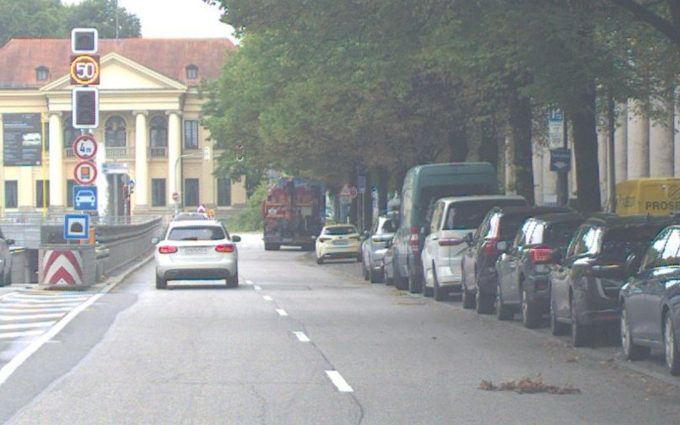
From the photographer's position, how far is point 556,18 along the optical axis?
50075mm

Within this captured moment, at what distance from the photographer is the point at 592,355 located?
2958 centimetres

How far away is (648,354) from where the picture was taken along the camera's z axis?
2981 centimetres

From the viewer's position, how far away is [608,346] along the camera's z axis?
31.3m

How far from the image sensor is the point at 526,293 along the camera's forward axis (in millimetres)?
41622

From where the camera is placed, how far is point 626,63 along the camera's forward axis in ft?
170

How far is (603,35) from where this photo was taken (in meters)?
50.9

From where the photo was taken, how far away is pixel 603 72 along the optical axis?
2017 inches
